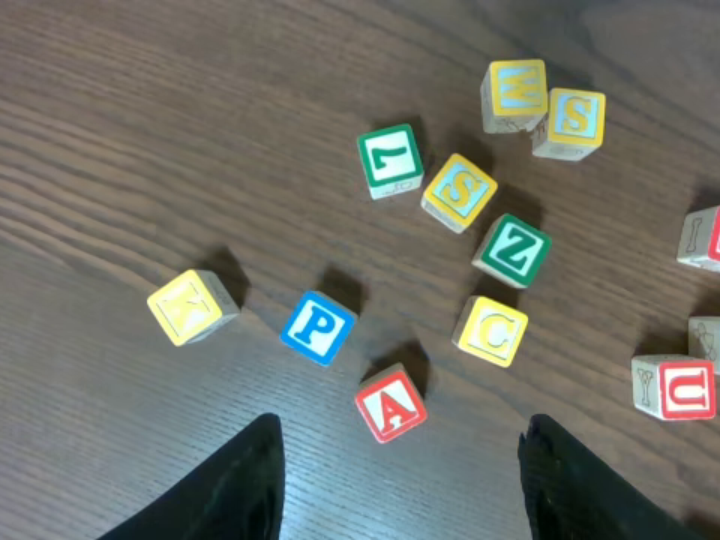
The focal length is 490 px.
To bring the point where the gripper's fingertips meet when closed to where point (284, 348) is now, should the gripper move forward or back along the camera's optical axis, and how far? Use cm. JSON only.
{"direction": "forward", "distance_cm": 19.4}

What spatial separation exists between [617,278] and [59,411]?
1.106 feet

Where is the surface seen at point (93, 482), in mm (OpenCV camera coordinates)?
(-153, 123, 293)

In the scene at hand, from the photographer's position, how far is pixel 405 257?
0.287 metres

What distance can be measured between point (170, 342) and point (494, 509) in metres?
0.212

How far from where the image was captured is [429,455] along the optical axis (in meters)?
0.280

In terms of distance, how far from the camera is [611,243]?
27.9 centimetres

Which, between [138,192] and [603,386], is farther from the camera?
[138,192]

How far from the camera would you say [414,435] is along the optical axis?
0.923 ft

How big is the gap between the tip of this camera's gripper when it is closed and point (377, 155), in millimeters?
191

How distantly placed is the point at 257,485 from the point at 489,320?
19.2 cm

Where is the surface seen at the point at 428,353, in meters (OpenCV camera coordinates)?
(0.040, 0.049, 0.283)

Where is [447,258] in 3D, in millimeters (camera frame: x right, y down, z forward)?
(52, -7, 285)

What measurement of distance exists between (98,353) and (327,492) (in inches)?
6.18

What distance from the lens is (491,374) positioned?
28.0 cm

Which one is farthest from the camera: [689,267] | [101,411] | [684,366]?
[101,411]

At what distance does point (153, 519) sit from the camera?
2.37 inches

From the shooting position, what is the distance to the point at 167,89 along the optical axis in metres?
0.303

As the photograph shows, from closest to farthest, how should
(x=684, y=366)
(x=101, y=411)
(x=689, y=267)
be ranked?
1. (x=684, y=366)
2. (x=689, y=267)
3. (x=101, y=411)

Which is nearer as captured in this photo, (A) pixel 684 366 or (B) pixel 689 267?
(A) pixel 684 366

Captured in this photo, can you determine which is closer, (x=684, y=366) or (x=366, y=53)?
(x=684, y=366)

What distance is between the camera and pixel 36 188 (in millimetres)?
305

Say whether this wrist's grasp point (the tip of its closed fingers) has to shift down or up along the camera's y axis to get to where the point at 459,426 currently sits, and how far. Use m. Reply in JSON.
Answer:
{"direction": "down", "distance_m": 0.057}

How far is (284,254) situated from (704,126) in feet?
0.872

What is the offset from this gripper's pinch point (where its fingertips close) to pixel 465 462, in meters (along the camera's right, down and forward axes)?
(0.055, 0.078, 0.184)

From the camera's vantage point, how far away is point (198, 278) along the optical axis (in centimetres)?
26.4
